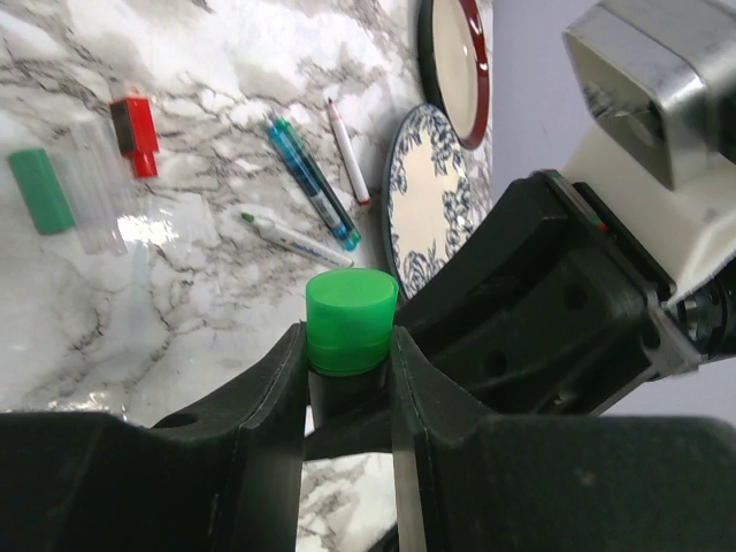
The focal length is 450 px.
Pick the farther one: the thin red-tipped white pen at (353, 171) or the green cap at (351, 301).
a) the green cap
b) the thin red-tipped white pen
b

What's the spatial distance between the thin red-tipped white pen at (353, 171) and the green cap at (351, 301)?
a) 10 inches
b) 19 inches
a

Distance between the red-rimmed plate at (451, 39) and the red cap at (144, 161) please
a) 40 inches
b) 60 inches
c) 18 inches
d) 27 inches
c

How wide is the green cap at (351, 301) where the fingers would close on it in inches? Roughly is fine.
1 inch

